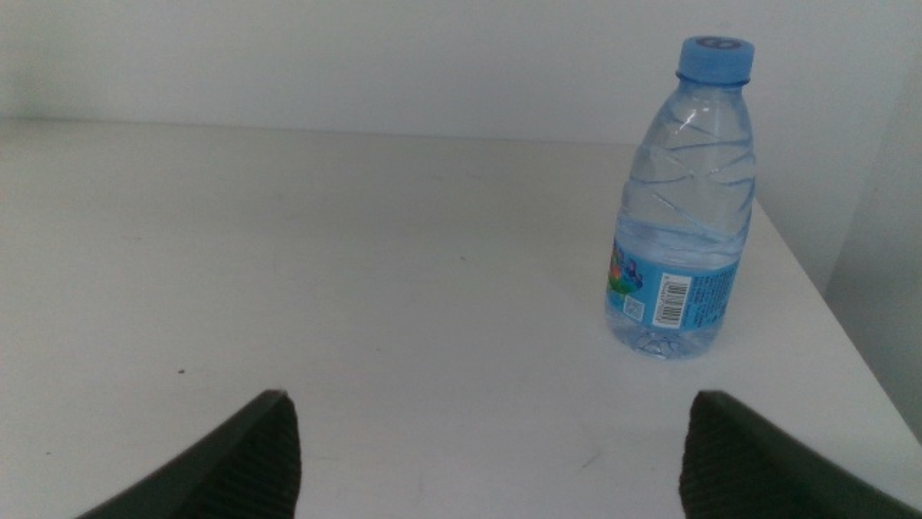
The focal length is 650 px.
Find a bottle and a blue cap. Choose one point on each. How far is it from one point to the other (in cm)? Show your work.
Bottle: pixel (689, 188), depth: about 31.4 cm
Blue cap: pixel (715, 62), depth: about 28.9 cm
Difference in the image plane: about 5.2 cm
Depth difference = 31.4 - 28.9 = 2.5 cm
Straight-line distance = sqrt(difference in the image plane^2 + depth difference^2) = sqrt(5.2^2 + 2.5^2) = 5.8 cm
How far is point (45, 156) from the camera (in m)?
0.563
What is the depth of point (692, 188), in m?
0.314
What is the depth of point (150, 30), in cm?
59.7
